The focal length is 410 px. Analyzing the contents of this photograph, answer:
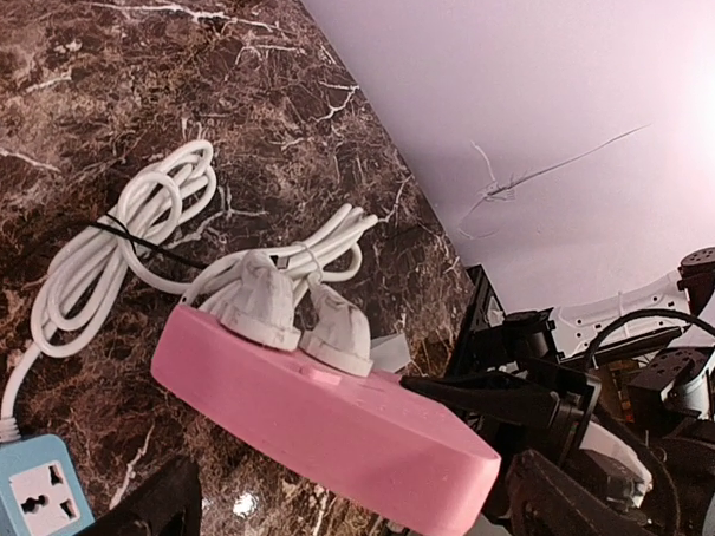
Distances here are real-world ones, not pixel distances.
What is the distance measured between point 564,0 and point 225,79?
0.533 meters

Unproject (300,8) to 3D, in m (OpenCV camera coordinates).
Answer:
(-0.093, -0.429, 0.573)

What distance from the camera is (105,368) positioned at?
0.218m

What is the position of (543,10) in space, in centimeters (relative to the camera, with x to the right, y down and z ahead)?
(30.0, -41.3, 51.4)

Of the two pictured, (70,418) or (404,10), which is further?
(404,10)

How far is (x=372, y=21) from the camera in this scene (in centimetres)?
62.0

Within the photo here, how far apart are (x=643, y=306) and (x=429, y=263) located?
319mm

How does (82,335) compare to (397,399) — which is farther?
(82,335)

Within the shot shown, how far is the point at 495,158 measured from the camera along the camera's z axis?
26.62 inches

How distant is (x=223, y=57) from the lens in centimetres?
39.4

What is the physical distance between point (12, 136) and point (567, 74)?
72.0cm

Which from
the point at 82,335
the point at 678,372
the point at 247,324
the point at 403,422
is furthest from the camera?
the point at 678,372

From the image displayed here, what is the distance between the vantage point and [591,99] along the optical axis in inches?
21.96

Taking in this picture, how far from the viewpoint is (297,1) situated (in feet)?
1.878

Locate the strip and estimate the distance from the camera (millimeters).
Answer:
(338, 424), 120 millimeters

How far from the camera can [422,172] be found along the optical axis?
2.411 ft

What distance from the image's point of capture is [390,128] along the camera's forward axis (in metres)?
0.706

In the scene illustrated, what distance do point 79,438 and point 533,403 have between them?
25.7 cm
